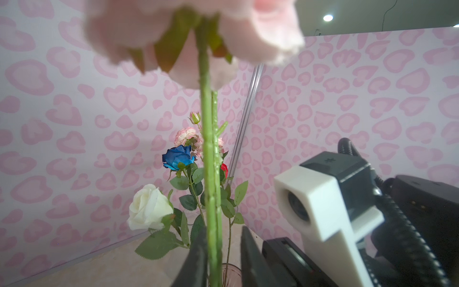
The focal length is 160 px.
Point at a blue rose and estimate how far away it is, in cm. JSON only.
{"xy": [177, 154], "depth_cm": 33.1}
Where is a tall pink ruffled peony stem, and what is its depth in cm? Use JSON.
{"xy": [212, 183], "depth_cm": 6.8}
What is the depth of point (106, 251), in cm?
57.1
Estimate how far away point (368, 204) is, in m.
0.09
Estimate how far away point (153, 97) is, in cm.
56.4
